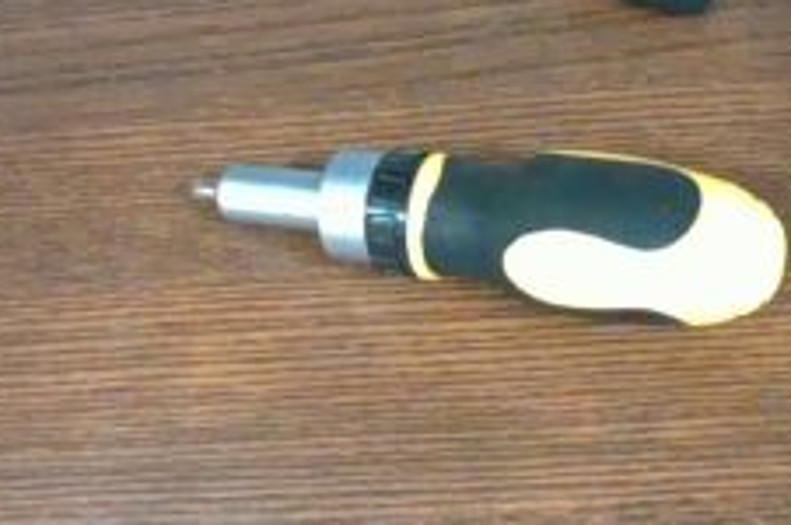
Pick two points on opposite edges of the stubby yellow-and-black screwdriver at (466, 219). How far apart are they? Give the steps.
True size ≈ 11.8 cm
Opposite edges: (194, 189), (785, 255)
Apparent size = √((785 - 194)² + (255 - 189)²) = 595 px
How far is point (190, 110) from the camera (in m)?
0.254
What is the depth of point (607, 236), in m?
0.197
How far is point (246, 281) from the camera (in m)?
0.231
